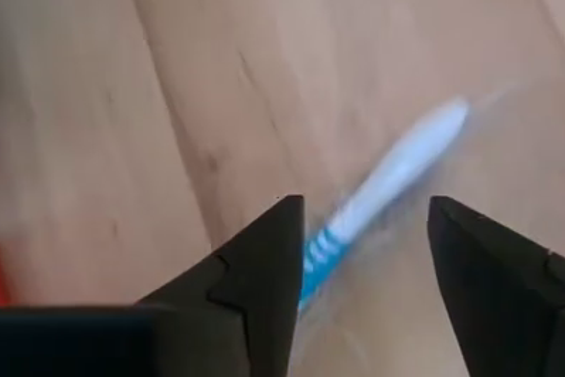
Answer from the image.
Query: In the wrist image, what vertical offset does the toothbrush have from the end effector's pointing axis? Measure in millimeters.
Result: 4 millimeters up
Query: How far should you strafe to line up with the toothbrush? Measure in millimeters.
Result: 22 millimeters to the right
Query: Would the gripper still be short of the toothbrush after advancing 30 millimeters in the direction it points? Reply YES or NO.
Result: YES
